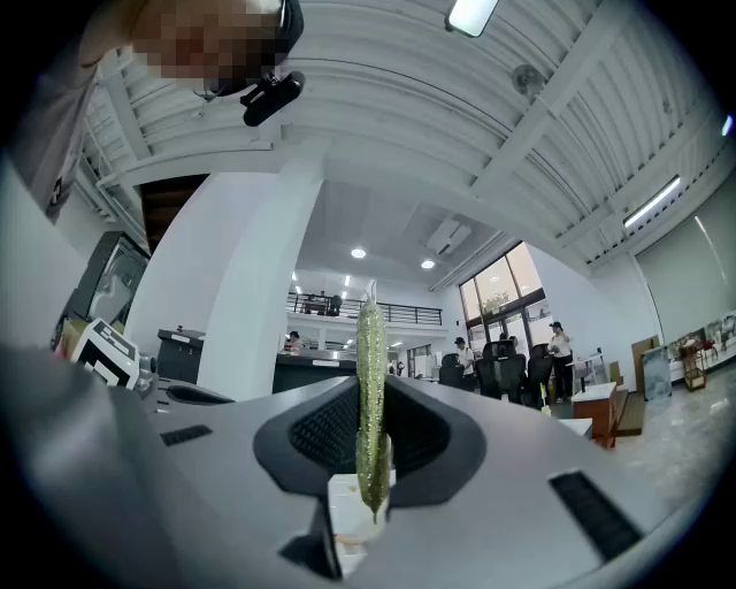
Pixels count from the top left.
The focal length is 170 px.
| camera range to the surface at (492, 335) (centimeters) | 506.5 |
| the surface at (277, 167)–the surface at (516, 306) distance (centimeters) | 598.4 |
| additional distance the surface at (516, 306) beyond the surface at (384, 381) (centimeters) | 406.6 |
| depth reading for the surface at (275, 266) (centimeters) | 62.3 |
